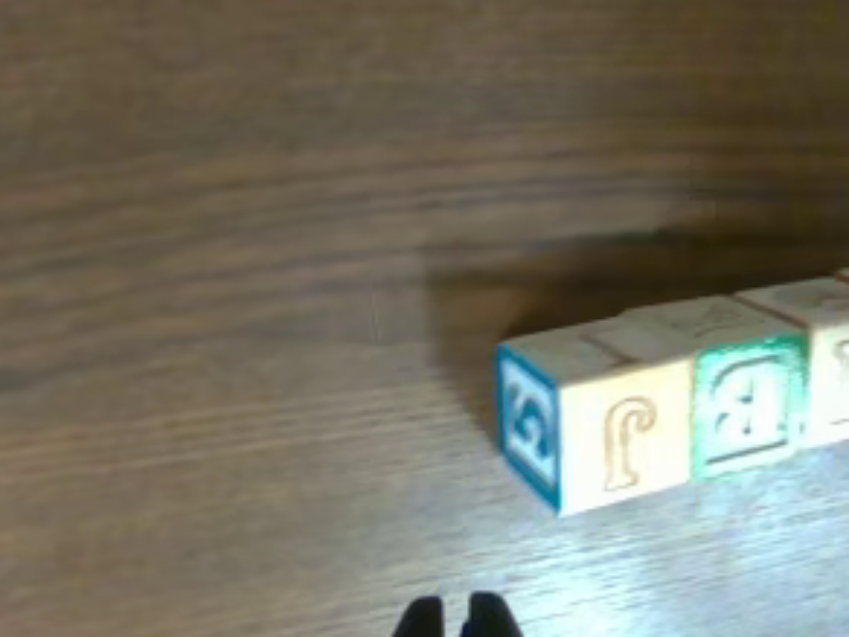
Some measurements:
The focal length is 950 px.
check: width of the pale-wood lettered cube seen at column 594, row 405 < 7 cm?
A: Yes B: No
A
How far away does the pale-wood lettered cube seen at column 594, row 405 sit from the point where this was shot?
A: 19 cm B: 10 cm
A
